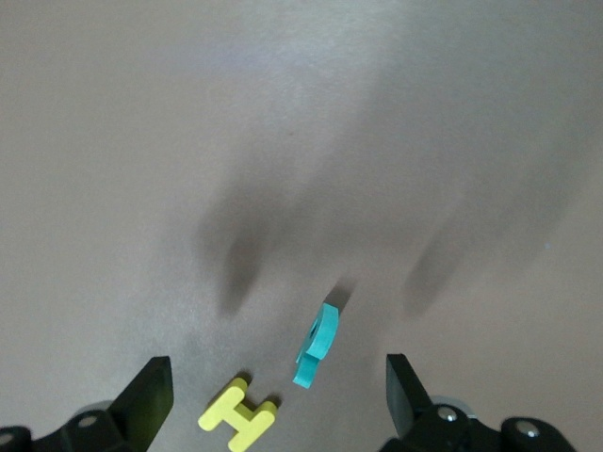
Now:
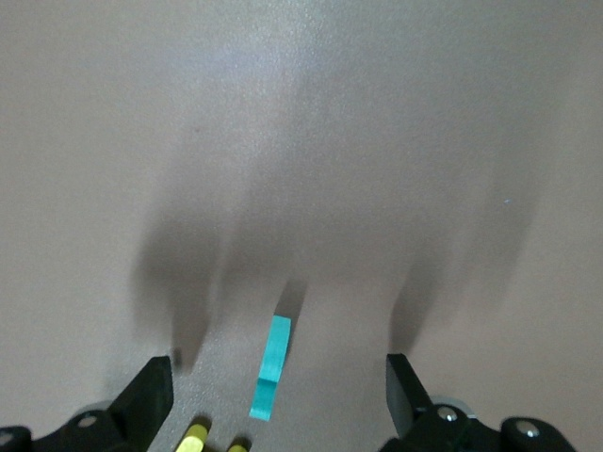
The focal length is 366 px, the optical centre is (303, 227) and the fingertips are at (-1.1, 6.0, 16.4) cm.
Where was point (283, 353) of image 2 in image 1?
[331, 337]
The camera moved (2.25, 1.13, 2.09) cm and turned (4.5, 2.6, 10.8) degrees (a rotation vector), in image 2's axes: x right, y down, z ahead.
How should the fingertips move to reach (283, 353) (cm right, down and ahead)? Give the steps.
Match in image 1: (331, 337)
Lens distortion: small
Without the rotation = (331, 337) rotated by (-4.5, -2.6, -10.8) degrees = (338, 363)
Disparity in x = 338 - 283 = 55 px
Pixels from centre = 338 - 303 = 35 px
Depth = (focal length * move right - pixels from centre * move ahead) / disparity = (366 * 2.25 - 35 * 2.09) / 55 = (823.5 - 73.15) / 55 = 750.35 / 55 = 13.6 cm
Right of the camera = (x - centre x) * depth / focal length = (283 - 303) * 13.6 / 366 = -0.7 cm
Down from the camera = (y - centre y) * depth / focal length = (353 - 227) * 13.6 / 366 = 4.7 cm
From the fingertips = (right, down, depth) - fingertips = (-0.7, 4.7, 13.6) - (-1.1, 6.0, 16.4) = (0.4, -1.3, -2.8) cm
Between the fingers? maybe
